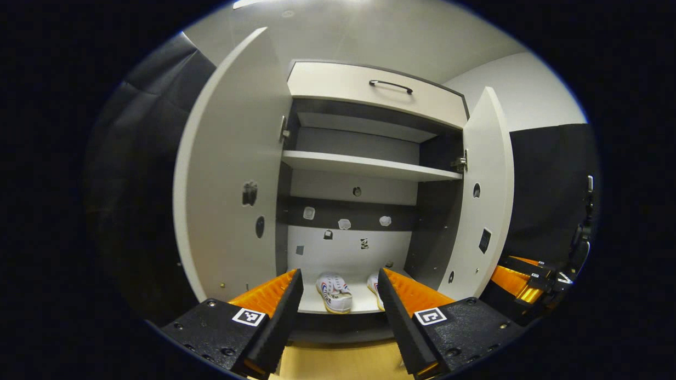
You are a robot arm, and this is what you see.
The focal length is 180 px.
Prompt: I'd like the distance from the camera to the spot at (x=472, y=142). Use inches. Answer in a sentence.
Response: In camera coordinates, the spot at (x=472, y=142) has a depth of 14.0 in.

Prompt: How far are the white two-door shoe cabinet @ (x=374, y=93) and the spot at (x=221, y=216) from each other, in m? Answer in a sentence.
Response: Taking depth into account, the white two-door shoe cabinet @ (x=374, y=93) and the spot at (x=221, y=216) are 0.422 m apart.

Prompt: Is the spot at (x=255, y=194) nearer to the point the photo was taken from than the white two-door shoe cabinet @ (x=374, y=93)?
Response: Yes

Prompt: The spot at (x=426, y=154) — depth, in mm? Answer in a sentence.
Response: The camera sees the spot at (x=426, y=154) at a depth of 591 mm.

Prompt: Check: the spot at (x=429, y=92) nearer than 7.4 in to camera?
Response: No

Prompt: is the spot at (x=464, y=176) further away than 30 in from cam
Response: No

